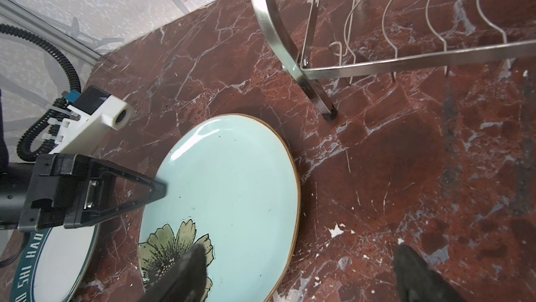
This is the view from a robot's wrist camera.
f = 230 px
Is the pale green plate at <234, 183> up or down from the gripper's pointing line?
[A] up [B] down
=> [B] down
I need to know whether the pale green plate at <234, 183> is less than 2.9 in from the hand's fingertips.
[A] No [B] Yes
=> [A] No
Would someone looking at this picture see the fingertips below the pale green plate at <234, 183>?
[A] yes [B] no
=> [A] yes
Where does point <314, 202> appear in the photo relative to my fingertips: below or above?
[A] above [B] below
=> [A] above
